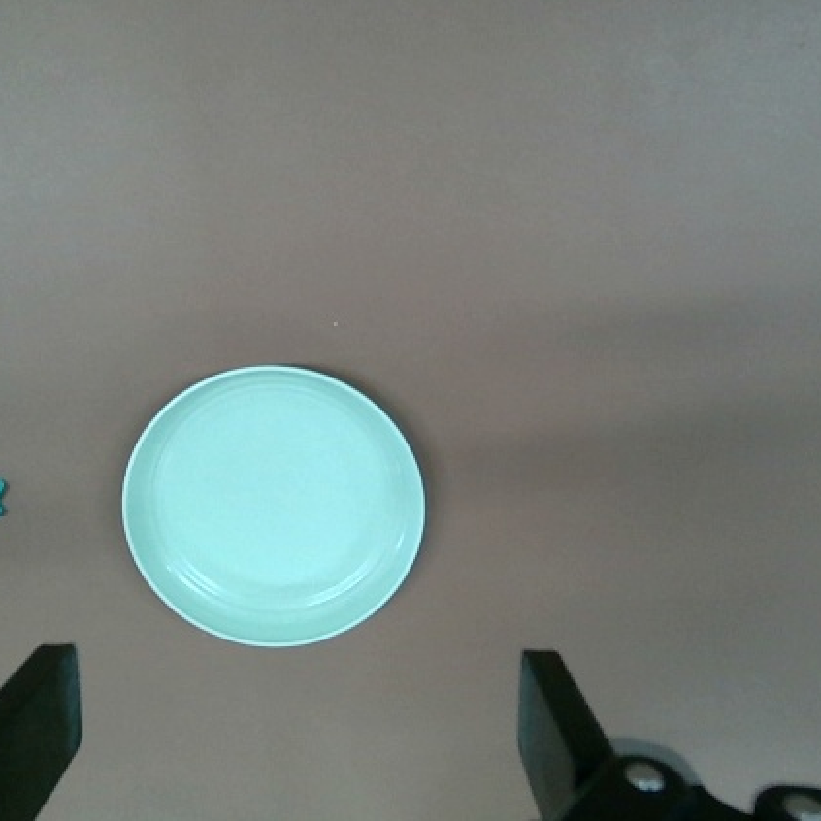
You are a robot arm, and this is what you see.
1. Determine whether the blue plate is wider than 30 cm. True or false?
False
